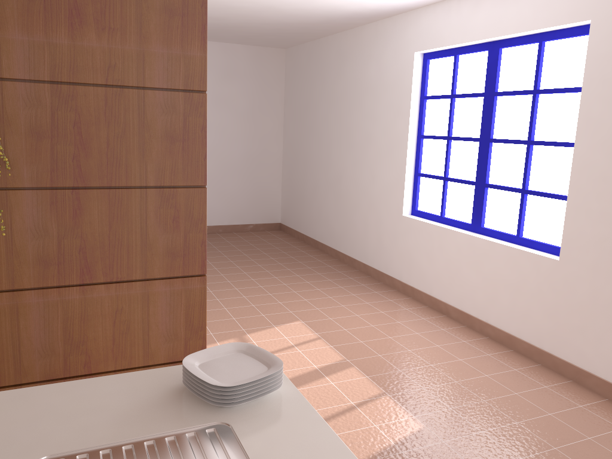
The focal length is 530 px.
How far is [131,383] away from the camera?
4.54 ft

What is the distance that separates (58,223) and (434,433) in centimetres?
200

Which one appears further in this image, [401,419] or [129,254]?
[401,419]

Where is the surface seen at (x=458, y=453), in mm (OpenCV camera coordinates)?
(712, 1047, 2480)

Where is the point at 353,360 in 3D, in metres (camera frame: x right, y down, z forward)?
(0.31, 0.85, 3.44)

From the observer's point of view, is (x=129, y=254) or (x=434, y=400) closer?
(x=129, y=254)

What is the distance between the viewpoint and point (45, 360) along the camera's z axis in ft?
7.13

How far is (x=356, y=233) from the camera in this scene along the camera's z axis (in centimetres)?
565

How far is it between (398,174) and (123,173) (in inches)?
125

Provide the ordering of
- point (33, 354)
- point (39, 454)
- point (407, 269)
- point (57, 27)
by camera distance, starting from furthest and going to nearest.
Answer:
point (407, 269)
point (33, 354)
point (57, 27)
point (39, 454)

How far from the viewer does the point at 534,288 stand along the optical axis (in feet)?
11.5

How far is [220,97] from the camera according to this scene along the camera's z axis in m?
6.96

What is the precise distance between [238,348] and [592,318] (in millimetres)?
2521

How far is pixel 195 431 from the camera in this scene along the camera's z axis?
46.6 inches

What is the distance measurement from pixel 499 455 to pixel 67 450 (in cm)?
206

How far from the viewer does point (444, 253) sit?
435cm

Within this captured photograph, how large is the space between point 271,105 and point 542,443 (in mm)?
5665

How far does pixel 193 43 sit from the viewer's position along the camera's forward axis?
218cm

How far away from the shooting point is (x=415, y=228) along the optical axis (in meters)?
4.69

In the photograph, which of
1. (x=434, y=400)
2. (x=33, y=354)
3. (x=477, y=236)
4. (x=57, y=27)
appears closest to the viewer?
(x=57, y=27)

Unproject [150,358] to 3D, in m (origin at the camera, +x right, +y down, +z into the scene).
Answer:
(-0.69, 0.57, 2.36)

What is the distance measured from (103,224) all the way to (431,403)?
1966mm

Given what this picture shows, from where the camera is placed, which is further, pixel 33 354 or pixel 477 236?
pixel 477 236
